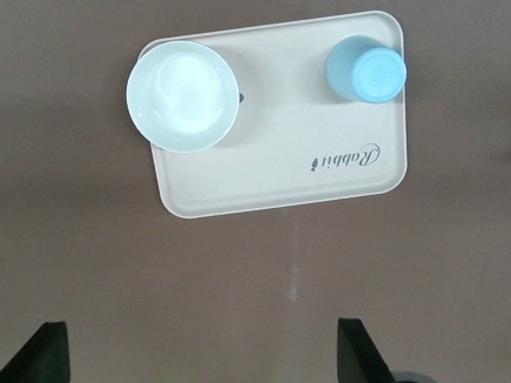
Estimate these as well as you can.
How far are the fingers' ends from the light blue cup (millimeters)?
346 mm
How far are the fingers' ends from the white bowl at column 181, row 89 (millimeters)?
384 mm
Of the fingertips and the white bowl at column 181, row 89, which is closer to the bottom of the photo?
the fingertips
